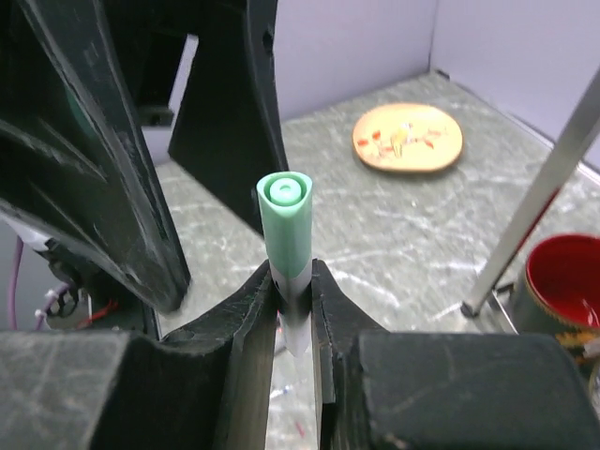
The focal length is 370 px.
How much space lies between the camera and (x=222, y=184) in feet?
0.505

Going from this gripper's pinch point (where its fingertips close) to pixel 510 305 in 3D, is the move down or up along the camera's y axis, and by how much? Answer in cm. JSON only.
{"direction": "down", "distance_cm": 7.5}

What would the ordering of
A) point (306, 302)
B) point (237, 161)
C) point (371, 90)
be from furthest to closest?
1. point (371, 90)
2. point (237, 161)
3. point (306, 302)

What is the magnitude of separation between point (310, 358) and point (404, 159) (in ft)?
1.266

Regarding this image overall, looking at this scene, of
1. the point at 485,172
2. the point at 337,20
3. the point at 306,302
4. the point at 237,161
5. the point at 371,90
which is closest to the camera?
the point at 306,302

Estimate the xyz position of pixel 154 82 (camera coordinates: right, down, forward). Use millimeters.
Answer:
(-61, -57, 147)

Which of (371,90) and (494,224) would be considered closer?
(494,224)

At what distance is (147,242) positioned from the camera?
0.093m

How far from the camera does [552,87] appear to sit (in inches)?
25.10

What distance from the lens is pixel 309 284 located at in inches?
4.64

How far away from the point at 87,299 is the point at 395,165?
1.755ft

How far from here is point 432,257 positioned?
1.766ft

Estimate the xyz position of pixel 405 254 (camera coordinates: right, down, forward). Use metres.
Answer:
(0.146, 0.046, 0.546)

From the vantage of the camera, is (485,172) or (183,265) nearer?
(183,265)

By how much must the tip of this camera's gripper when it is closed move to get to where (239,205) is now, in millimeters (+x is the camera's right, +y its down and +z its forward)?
(-22, -26, 2)

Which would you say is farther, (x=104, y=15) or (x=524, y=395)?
(x=104, y=15)

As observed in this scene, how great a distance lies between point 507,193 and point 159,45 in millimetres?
603

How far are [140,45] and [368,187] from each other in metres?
0.539

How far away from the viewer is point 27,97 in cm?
10.2

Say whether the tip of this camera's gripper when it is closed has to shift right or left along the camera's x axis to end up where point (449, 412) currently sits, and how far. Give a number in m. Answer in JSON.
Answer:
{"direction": "right", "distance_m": 0.017}

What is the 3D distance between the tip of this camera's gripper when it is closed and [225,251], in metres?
0.453

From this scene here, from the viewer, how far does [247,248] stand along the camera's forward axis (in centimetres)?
58.2

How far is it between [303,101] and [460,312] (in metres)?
0.549

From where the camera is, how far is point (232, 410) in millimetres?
62

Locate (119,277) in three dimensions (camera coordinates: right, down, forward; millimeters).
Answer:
(-53, 15, 104)

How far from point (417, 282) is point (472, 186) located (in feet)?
0.715

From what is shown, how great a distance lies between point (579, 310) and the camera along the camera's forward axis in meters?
0.404
